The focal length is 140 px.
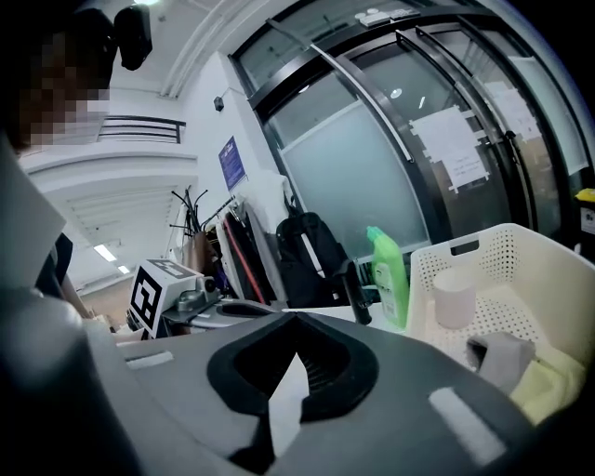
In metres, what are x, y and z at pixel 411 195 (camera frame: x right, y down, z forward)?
(0.829, -0.328, 0.830)

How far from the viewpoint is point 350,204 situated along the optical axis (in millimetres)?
1083

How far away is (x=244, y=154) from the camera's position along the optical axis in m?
1.065

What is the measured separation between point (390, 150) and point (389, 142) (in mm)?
57

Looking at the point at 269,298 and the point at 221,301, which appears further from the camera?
the point at 269,298

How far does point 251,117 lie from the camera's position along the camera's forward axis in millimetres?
1152

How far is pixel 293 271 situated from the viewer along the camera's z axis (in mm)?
618

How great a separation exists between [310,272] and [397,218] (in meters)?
0.824

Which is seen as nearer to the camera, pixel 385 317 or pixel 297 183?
pixel 385 317

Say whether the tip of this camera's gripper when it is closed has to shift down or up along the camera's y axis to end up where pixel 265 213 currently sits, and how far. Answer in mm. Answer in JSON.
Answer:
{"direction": "up", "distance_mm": 225}

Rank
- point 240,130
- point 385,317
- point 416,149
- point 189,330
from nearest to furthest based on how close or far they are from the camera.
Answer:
point 189,330 < point 385,317 < point 416,149 < point 240,130

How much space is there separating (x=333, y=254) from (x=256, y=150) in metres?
1.064

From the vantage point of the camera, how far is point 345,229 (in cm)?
115.3

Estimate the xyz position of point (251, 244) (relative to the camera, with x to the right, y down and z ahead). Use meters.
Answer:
(-0.293, 0.020, 0.878)

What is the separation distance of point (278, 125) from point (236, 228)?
122.6cm

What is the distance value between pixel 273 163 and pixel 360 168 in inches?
30.17

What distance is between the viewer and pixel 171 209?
231.3cm

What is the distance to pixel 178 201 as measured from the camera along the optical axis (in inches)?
81.47

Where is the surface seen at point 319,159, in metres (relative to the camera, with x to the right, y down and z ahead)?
(0.194, -0.711, 1.119)

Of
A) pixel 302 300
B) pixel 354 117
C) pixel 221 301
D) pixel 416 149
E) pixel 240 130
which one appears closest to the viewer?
pixel 221 301

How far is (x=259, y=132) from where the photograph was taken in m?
1.181

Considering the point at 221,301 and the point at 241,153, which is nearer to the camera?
the point at 221,301

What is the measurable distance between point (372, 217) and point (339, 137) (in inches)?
28.15

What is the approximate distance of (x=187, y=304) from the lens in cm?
12.0

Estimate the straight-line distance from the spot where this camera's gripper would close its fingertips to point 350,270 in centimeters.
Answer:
25.6

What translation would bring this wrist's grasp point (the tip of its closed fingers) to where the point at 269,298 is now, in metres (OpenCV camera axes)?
(-0.169, 0.314, 0.737)

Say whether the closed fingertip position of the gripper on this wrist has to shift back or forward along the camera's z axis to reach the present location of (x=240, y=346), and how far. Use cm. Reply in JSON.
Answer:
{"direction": "back", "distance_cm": 5.4}
